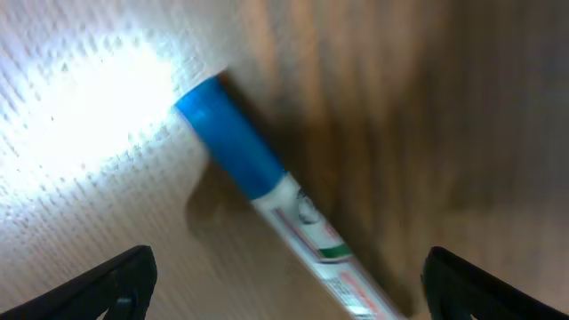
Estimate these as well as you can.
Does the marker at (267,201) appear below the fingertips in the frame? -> No.
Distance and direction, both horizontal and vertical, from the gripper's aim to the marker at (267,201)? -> Left by 0.5 centimetres, up by 1.8 centimetres.
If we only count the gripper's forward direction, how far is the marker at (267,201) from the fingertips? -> 1.0 centimetres.
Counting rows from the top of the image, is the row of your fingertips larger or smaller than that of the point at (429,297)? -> Smaller.
